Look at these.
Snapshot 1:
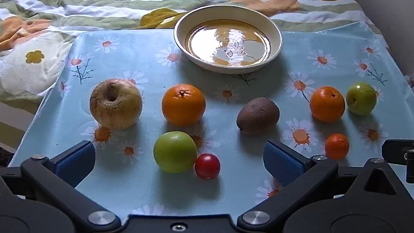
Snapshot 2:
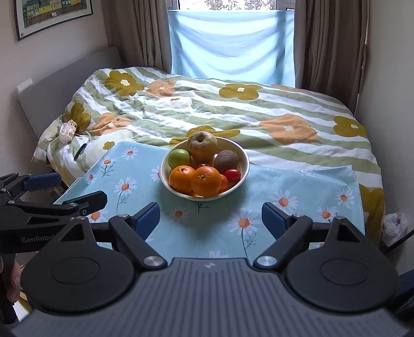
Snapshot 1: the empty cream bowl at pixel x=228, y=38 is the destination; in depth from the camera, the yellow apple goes farther
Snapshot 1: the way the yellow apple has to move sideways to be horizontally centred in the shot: right.
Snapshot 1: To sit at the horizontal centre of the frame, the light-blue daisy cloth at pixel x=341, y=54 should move left.
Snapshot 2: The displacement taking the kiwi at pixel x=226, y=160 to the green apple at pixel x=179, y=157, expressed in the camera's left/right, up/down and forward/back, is 105 mm to the left, 7 mm up and 3 mm forward.
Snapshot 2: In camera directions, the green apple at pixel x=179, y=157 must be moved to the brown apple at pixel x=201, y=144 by 51 mm to the right, 29 mm up and 6 mm forward.
